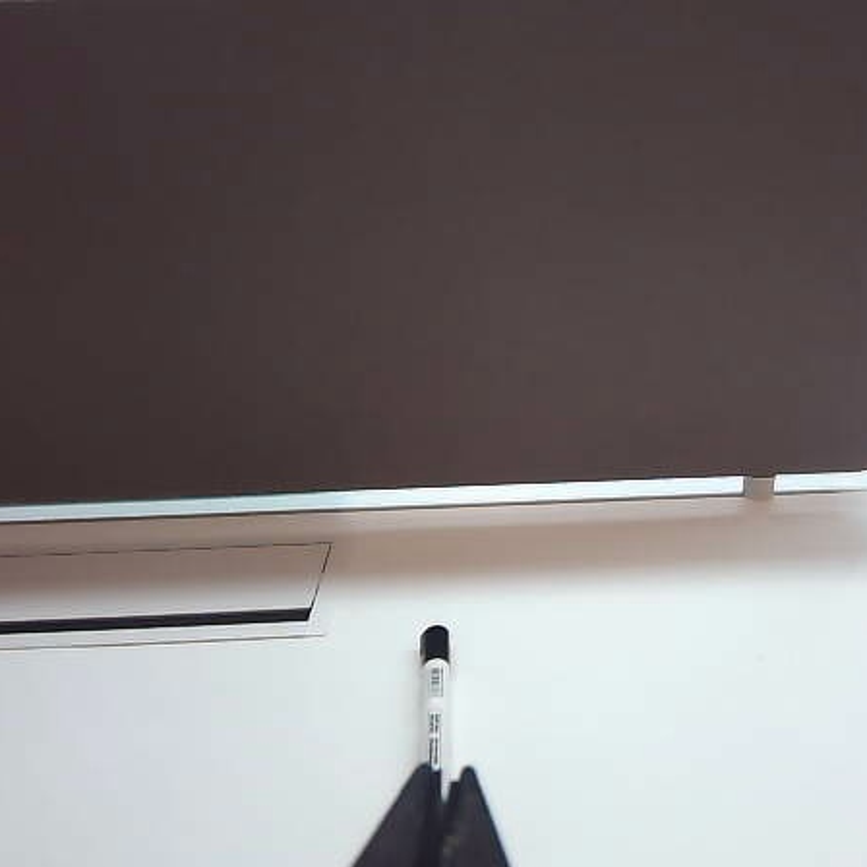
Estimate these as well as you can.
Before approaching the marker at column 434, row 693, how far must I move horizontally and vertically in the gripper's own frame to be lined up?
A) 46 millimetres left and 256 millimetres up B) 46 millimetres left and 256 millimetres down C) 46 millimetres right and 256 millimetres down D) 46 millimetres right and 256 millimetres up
B) 46 millimetres left and 256 millimetres down
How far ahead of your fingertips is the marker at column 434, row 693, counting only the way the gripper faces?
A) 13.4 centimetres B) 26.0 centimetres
B) 26.0 centimetres
